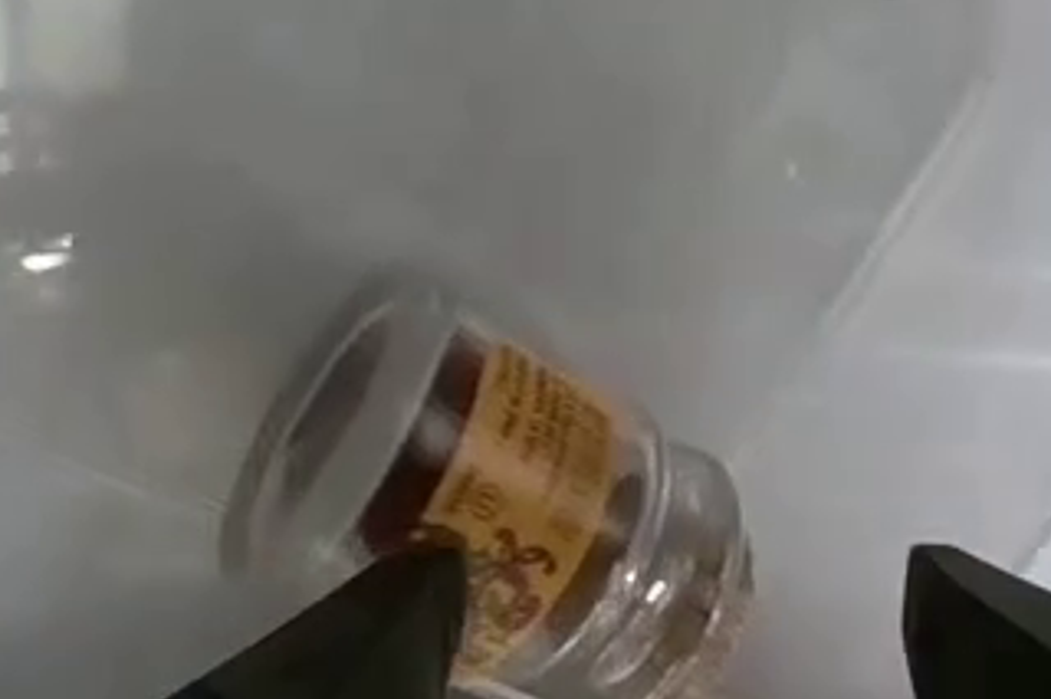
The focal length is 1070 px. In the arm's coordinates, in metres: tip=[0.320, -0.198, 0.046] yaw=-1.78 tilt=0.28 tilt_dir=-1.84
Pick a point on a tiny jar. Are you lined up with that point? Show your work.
Tiny jar: pixel (438, 438)
Spot straight below the gripper: (644, 525)
Gap right in the image ≈ -0.023 m
Gap up in the image ≈ 0.013 m
Image right, in the arm's axes = (cos(yaw), sin(yaw)) = (cos(-1.78), sin(-1.78)) = (-0.208, -0.978)
Image up, in the arm's axes = (-sin(yaw), cos(yaw)) = (0.978, -0.208)
Move = gap right × image right + gap up × image up = -0.023 × (-0.208, -0.978) + 0.013 × (0.978, -0.208) = (0.017, 0.020) m
New position = tip + move = (0.320, -0.198) + (0.017, 0.020) = (0.337, -0.178) m
Length of the move = √(0.017² + 0.020²) = 0.026 m
Lined up (within 0.02 m)? 0.026 ≥ 0.02, so no
